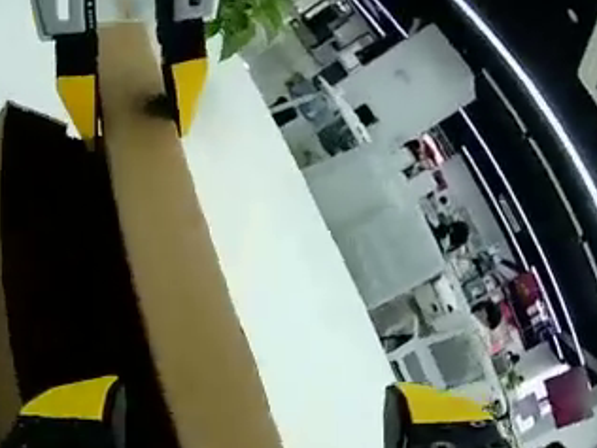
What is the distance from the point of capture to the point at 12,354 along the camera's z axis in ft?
0.542

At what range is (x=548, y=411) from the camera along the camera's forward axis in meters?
2.628

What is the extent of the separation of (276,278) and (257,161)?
0.323 metres

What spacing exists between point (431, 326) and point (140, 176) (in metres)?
2.595

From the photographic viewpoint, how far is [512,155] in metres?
4.759

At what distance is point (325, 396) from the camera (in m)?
0.636

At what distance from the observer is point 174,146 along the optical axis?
0.194 m

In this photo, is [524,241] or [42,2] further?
[524,241]

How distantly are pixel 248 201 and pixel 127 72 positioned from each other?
0.545 metres

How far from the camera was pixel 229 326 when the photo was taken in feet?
0.516

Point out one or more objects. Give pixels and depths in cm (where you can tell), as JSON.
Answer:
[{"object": "box", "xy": [12, 295]}, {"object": "lid", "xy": [187, 295], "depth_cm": 15.5}]

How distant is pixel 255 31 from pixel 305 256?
0.478m

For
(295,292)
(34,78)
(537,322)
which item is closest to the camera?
(34,78)

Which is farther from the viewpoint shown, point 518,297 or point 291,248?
point 518,297

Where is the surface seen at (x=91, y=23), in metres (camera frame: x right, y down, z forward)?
(-0.101, -0.102, 0.162)

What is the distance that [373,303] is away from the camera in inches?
43.48

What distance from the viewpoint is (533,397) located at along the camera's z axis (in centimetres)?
271.6

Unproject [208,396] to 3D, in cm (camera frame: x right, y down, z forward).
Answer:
(-3.2, 6.5, 13.7)
